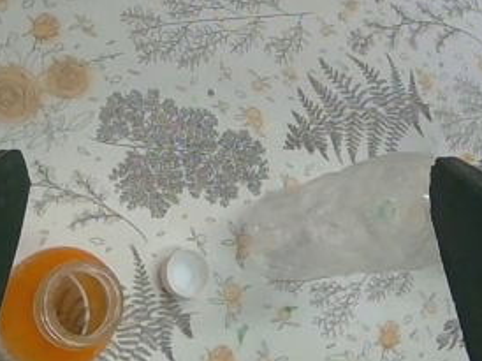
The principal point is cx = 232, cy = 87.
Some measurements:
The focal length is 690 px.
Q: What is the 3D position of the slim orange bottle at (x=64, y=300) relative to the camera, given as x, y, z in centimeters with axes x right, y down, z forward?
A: (-7.9, 10.0, 32.4)
